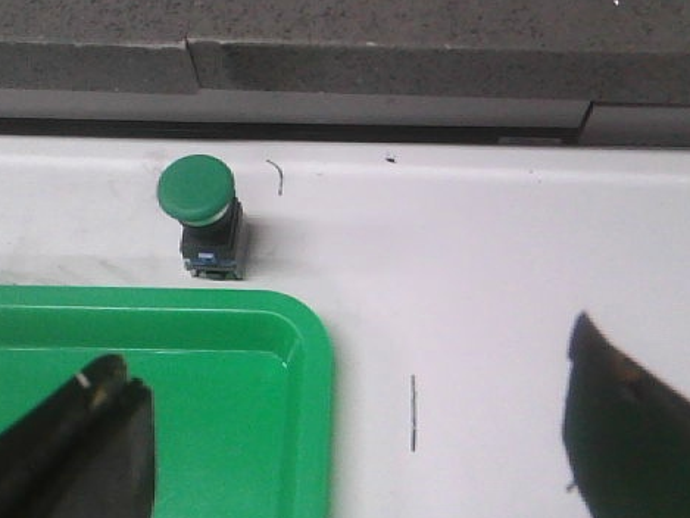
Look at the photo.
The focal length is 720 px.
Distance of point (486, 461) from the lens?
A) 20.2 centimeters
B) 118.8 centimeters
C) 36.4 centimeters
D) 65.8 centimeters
C) 36.4 centimeters
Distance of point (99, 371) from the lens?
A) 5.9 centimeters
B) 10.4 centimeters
B) 10.4 centimeters
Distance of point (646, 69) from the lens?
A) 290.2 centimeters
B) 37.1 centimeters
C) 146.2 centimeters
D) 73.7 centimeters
B) 37.1 centimeters
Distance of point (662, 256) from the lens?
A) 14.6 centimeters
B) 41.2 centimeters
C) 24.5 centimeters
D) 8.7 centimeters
B) 41.2 centimeters
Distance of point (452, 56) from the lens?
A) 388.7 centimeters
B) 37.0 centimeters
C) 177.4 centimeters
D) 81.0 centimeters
B) 37.0 centimeters
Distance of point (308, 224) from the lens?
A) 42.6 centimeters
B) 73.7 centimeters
A) 42.6 centimeters
